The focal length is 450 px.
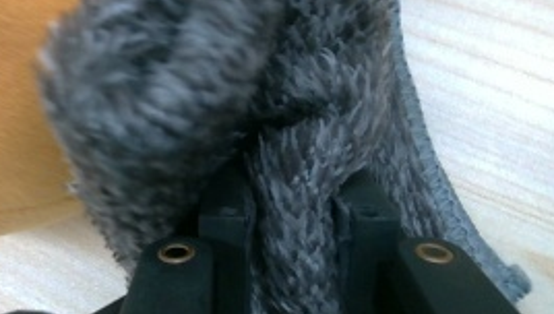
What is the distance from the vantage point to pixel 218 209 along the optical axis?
77mm

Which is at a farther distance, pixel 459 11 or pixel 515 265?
pixel 459 11

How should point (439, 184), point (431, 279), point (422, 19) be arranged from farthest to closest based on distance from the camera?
point (422, 19) → point (439, 184) → point (431, 279)

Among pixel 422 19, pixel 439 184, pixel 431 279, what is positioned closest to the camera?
pixel 431 279

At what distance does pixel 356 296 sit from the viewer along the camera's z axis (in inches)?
3.18

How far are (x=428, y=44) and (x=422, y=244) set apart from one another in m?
0.08

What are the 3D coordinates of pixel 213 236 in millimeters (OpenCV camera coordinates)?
(-11, 13, 76)

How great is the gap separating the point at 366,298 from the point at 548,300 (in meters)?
0.07

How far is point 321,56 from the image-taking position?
0.09 meters

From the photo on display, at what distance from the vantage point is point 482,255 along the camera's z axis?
106 mm

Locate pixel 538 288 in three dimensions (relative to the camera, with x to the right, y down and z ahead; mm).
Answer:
(68, 34, 122)

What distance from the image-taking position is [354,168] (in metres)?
0.09

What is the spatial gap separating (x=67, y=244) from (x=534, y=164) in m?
0.13

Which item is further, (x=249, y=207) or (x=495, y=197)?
(x=495, y=197)

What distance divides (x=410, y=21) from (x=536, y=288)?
8.3 centimetres

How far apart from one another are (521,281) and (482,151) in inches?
1.42

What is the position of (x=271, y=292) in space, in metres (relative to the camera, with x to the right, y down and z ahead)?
(-0.001, 0.024, 0.082)

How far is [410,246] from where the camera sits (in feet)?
0.25

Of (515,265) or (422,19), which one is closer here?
(515,265)

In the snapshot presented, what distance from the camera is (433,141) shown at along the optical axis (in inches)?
4.69

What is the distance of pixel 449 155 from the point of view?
0.12m

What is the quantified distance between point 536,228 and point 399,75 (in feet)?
0.18

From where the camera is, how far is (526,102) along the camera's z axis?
0.14 m
